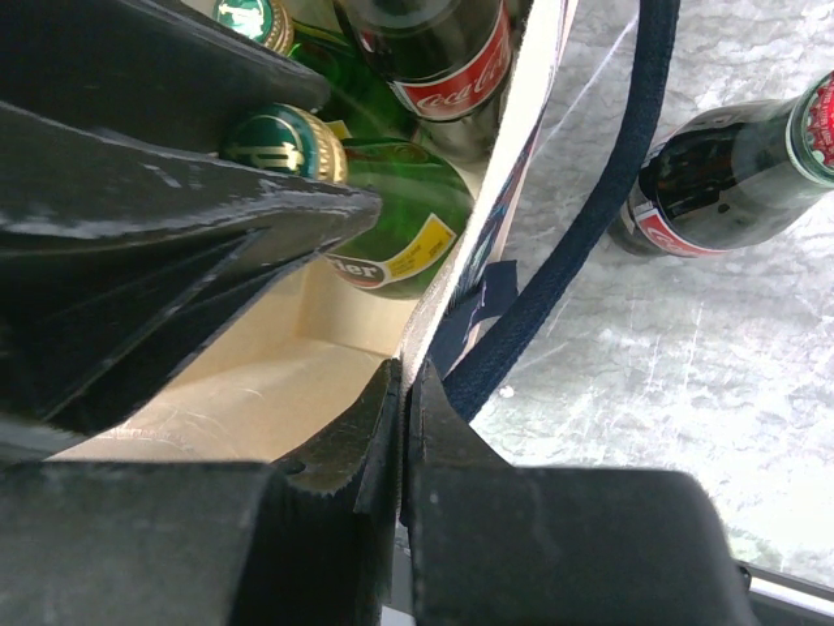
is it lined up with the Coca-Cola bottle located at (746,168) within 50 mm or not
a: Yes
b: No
b
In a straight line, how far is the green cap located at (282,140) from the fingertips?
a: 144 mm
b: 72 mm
b
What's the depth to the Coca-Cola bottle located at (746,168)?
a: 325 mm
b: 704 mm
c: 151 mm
c
